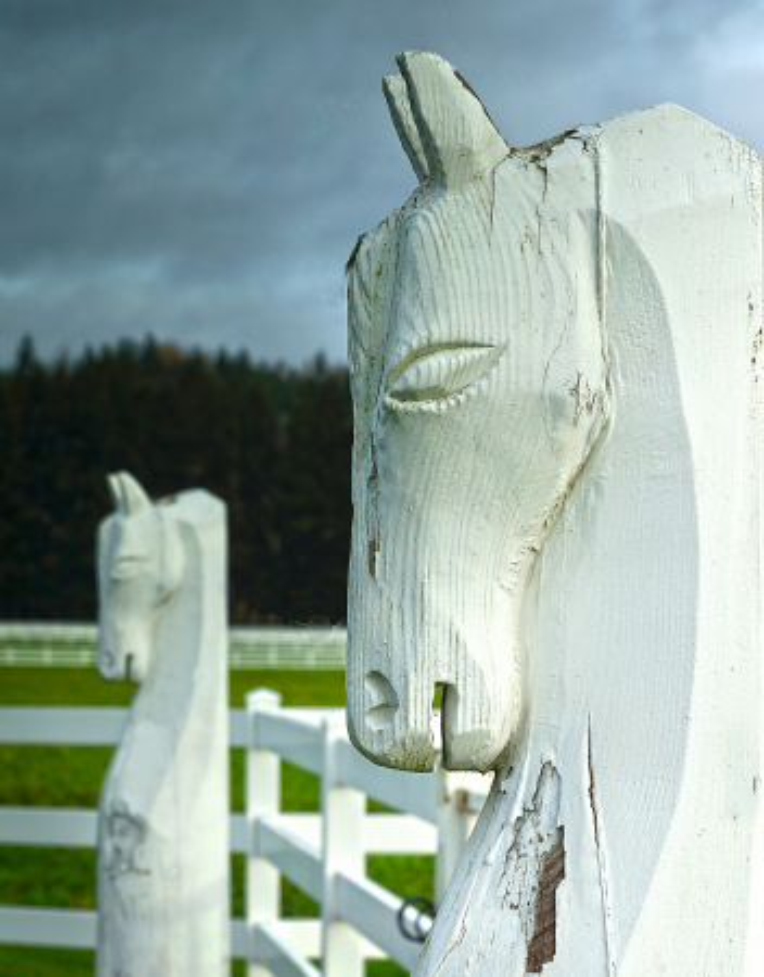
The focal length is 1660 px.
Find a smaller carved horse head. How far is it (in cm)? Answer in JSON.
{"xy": [133, 578], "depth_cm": 415.6}
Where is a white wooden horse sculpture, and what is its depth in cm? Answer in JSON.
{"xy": [163, 737], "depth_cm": 409.1}
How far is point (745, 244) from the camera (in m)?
1.895
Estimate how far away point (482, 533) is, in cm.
190.8
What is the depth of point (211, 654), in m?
4.185
